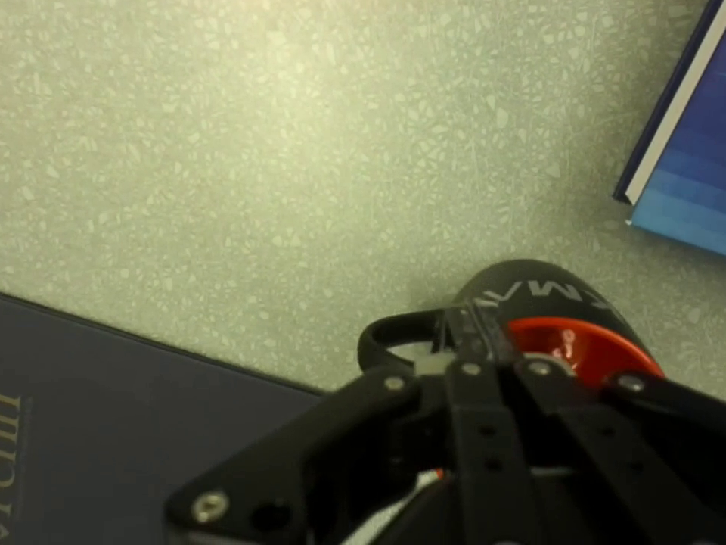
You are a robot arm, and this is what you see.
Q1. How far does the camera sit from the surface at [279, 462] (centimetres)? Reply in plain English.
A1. Measured from the camera, the surface at [279, 462] is 10 cm away.

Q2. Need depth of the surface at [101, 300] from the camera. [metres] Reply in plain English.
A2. The estimated depth of the surface at [101, 300] from the camera is 0.32 m.

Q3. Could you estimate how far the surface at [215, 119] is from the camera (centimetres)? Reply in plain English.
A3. From where the picture was taken, the surface at [215, 119] is about 27 cm away.

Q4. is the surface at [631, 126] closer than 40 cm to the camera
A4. Yes.

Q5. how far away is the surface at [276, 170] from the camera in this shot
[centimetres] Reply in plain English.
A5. The z-distance from the camera to the surface at [276, 170] is 27 cm.

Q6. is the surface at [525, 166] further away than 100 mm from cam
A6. Yes.

